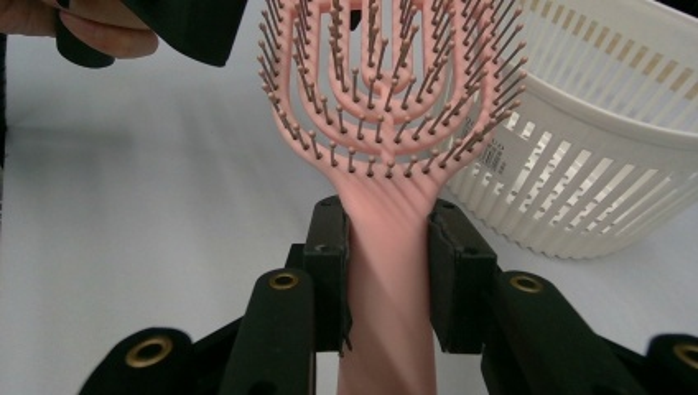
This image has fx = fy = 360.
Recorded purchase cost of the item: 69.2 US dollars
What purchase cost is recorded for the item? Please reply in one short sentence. The recorded purchase cost is 69.2 US dollars.
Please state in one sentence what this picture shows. A black gripper holds a pink hairbrush by its handle above a pale surface, with a white slotted basket at the right and part of a hand with a dark object at the upper left.
Under 45 centimetres from the camera, the spot at column 313, row 186? Return a boolean. true
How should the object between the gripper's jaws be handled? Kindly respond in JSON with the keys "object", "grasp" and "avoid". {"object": "hairbrush", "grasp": "hold firmly by the smooth handle", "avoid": "pressing on or bending the bristles"}
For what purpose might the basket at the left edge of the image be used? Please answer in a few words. The basket is at the right; perhaps storage.
